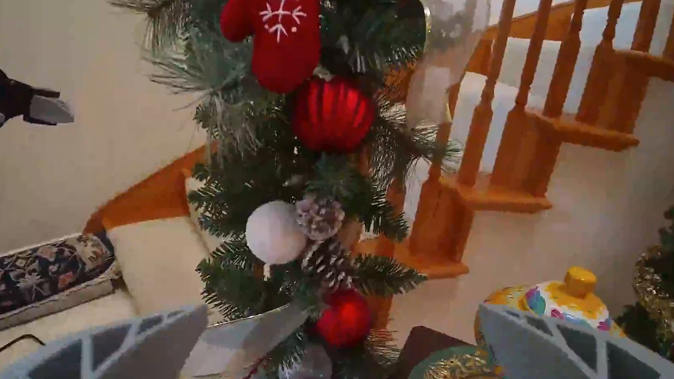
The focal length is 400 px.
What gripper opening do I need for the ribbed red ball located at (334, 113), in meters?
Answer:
0.074 m, roughly.
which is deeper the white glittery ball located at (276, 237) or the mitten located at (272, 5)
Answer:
The white glittery ball sits farther back.
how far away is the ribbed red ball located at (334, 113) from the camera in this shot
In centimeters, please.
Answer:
I'd say 34.7 cm.
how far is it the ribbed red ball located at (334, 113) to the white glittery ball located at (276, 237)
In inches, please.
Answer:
Close to 5.6 in.
